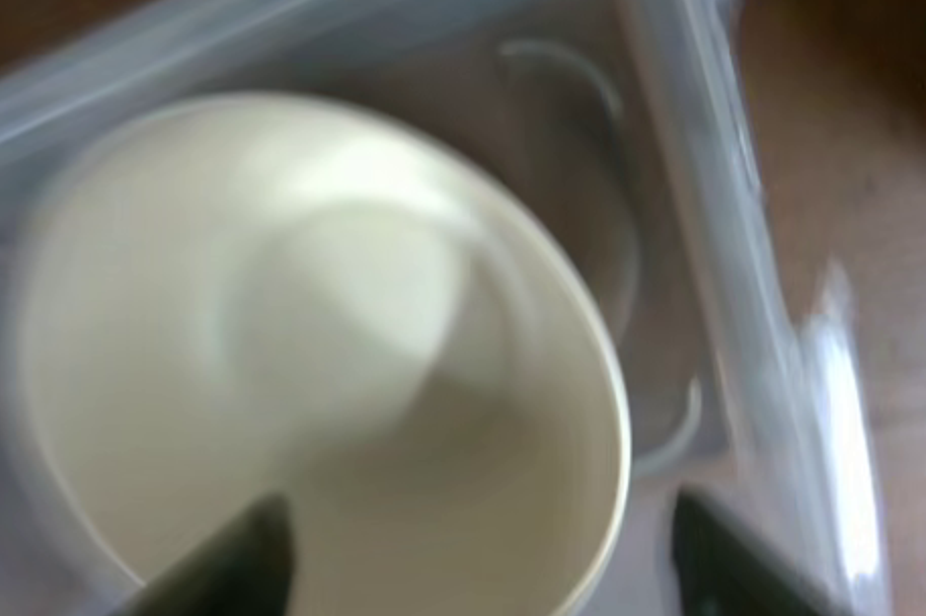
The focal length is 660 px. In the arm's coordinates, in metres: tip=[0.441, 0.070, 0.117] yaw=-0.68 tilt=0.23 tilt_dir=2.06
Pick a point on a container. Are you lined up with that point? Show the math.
Container: at (351, 15)
Spot straight below the gripper: (550, 266)
Gap right in the picture ≈ -0.064 m
Gap up in the picture ≈ 0.076 m
Picture right, in the arm's axes = (cos(yaw), sin(yaw)) = (cos(-0.68), sin(-0.68)) = (0.778, -0.629)
Picture up, in the arm's axes = (-sin(yaw), cos(yaw)) = (0.629, 0.778)
Move = gap right × picture right + gap up × picture up = -0.064 × (0.778, -0.629) + 0.076 × (0.629, 0.778) = (-0.002, 0.099) m
New position = tip + move = (0.441, 0.070) + (-0.002, 0.099) = (0.439, 0.169) m
Length of the move = √((-0.002)² + 0.099²) = 0.099 m
Lined up (within 0.02 m)? 0.099 ≥ 0.02, so no
